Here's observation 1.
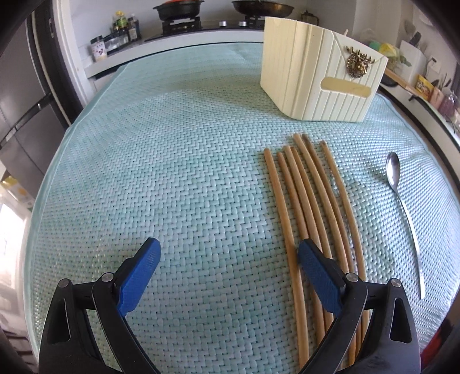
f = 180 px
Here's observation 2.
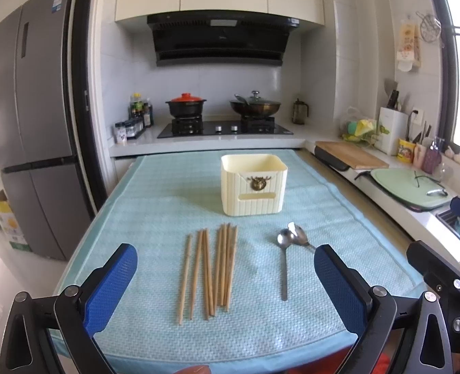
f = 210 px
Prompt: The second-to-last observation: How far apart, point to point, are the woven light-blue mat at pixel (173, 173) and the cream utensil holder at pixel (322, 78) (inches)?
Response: Roughly 7.4in

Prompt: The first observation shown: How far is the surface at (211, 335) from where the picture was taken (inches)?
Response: Roughly 3.3in

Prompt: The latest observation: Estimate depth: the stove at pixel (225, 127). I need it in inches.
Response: Roughly 47.8in

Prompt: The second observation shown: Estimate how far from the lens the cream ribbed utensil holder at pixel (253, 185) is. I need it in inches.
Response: Roughly 19.8in

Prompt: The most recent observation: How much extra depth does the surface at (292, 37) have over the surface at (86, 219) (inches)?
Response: Roughly 9.9in

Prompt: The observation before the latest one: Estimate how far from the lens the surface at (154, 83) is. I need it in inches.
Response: Roughly 11.3in

